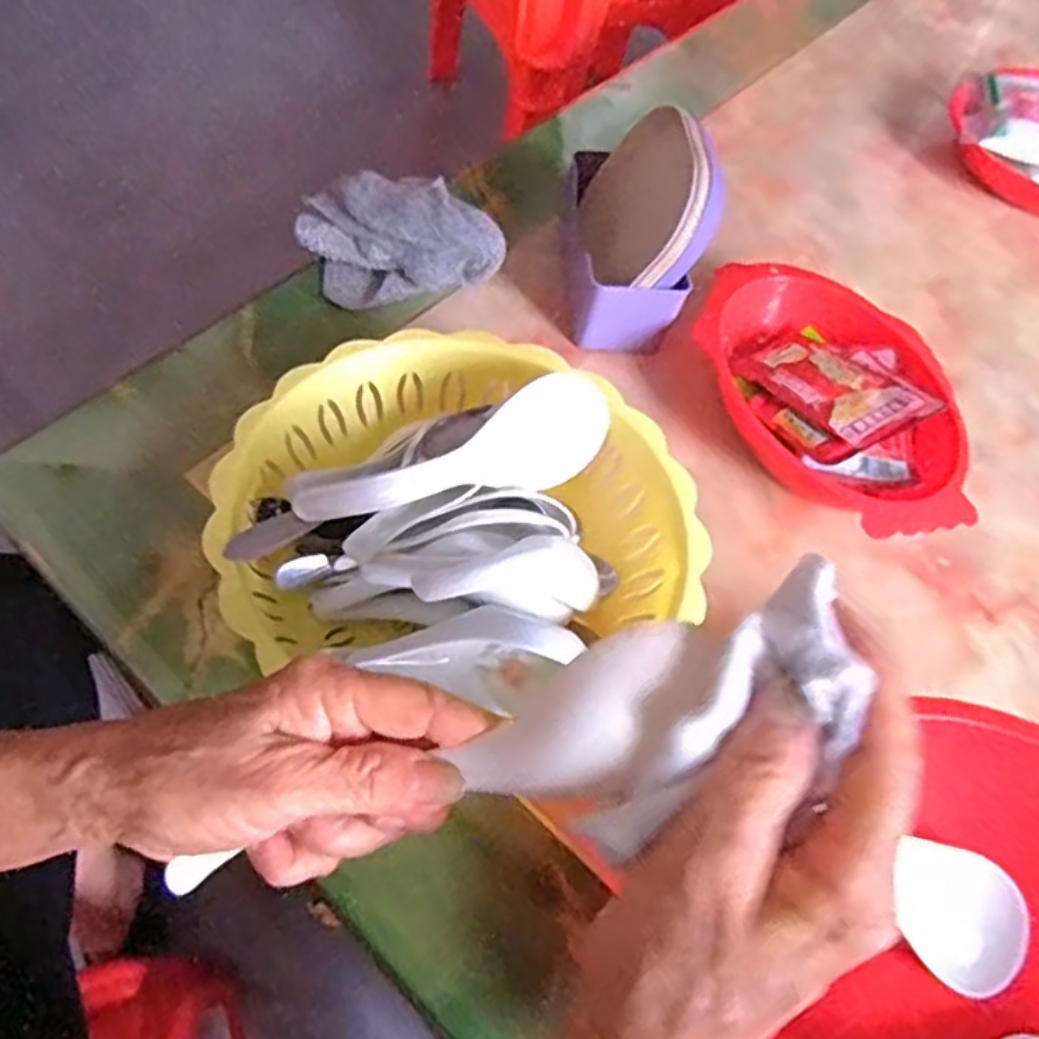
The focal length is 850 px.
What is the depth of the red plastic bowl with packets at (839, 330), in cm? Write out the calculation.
Edge pixels: (695, 319), (967, 471)
True span ≈ 20.4 cm
Span in the image = √((967 - 695)² + (471 - 319)²) = 312 px
Distance from the camera = focal length · true span / span in the image = 850 · 20.4 / 312 = 55.6 cm
